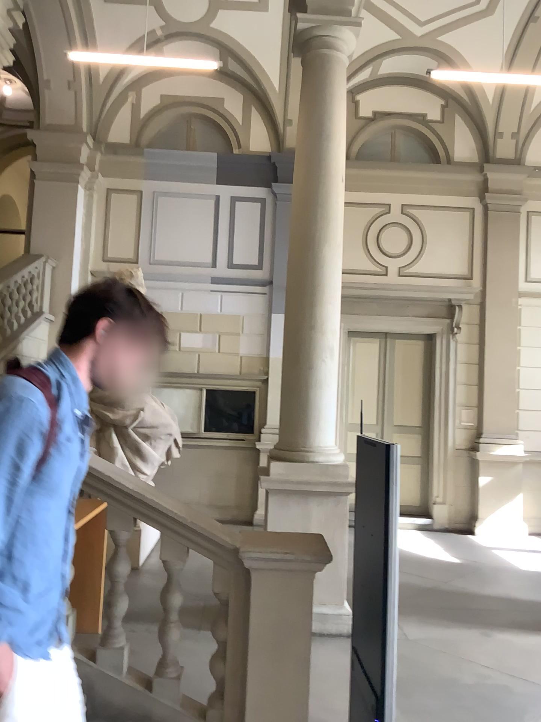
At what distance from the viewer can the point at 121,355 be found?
1482 mm

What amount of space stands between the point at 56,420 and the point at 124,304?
318 millimetres

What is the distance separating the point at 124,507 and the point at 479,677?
307 centimetres

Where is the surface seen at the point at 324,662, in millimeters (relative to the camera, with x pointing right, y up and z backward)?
(392, -2219, -4312)

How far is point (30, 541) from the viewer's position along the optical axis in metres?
1.34

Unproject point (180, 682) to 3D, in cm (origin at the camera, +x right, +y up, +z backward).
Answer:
(-61, -227, -414)

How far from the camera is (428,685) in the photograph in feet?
13.9

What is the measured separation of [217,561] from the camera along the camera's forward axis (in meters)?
2.93

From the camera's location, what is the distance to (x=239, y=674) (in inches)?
112

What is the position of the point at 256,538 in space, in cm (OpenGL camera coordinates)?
(-6, -91, -296)

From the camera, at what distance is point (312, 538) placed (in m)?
2.97

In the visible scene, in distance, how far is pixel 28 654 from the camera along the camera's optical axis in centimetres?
141

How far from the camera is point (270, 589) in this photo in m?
2.84

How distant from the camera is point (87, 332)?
1432mm
